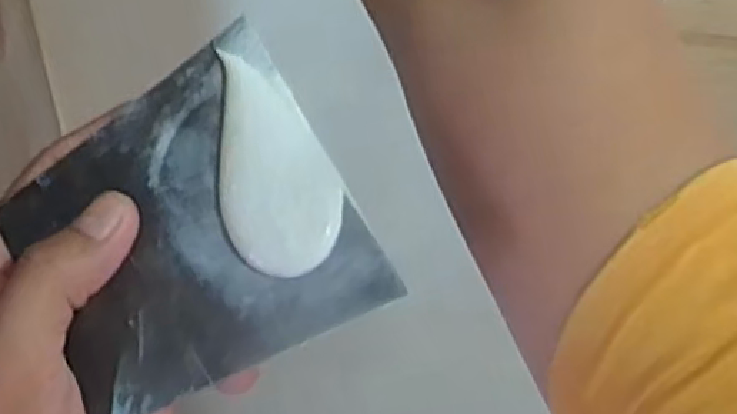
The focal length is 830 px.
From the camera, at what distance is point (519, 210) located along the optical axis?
0.792ft

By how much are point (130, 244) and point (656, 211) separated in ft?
0.481

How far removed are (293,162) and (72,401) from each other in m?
0.092

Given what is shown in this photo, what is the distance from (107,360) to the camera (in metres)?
0.237

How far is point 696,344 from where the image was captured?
0.223 meters

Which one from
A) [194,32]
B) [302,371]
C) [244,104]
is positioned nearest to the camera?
[244,104]

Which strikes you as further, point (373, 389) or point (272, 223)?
point (373, 389)

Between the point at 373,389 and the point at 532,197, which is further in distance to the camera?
the point at 373,389

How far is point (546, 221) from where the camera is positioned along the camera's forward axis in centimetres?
23.7

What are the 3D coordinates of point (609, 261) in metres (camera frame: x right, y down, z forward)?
(0.065, 0.015, 0.231)

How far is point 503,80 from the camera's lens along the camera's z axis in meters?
0.239

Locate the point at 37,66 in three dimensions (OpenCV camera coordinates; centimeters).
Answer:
(-19.8, -8.4, 48.9)

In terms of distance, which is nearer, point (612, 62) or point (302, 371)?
point (612, 62)

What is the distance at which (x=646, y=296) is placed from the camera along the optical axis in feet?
0.748

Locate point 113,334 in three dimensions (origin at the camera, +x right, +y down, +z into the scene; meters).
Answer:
(-0.074, 0.037, 0.238)

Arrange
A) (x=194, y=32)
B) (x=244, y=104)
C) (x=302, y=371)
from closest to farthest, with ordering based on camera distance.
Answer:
(x=244, y=104) → (x=194, y=32) → (x=302, y=371)

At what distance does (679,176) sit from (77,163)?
0.174 metres

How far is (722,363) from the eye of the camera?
0.221 meters

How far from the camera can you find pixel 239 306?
0.769 feet

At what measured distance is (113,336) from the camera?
0.782 ft

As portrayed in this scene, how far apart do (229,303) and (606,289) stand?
0.105 metres

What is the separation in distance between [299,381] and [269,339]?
2.564 feet

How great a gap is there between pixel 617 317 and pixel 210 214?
0.386 ft
